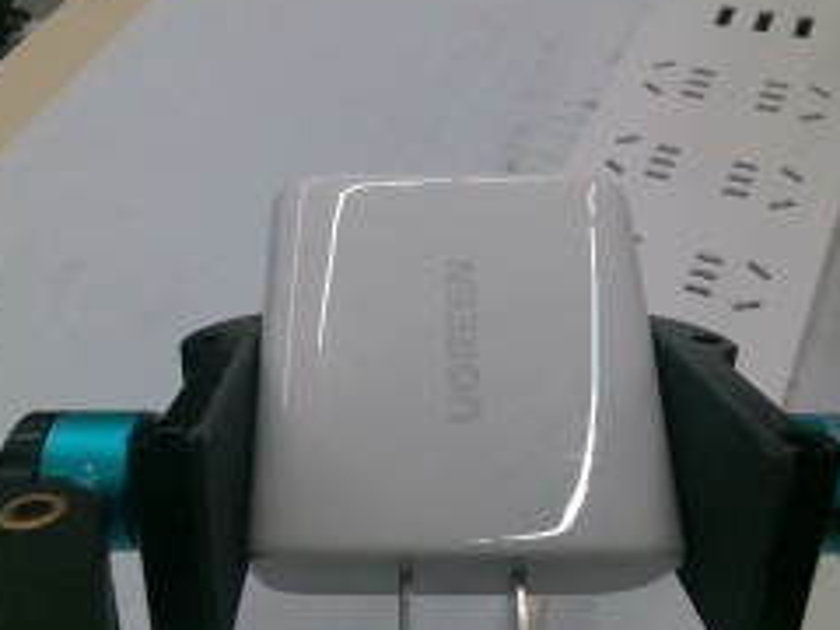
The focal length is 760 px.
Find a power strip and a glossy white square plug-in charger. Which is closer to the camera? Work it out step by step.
Power strip: pixel (733, 106), depth ≈ 26.5 cm
Glossy white square plug-in charger: pixel (460, 463), depth ≈ 9.0 cm
Depths: 9.0 < 26.5
Closer: glossy white square plug-in charger
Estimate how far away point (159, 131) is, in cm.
36.3
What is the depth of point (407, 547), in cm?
8.6
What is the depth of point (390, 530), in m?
0.087
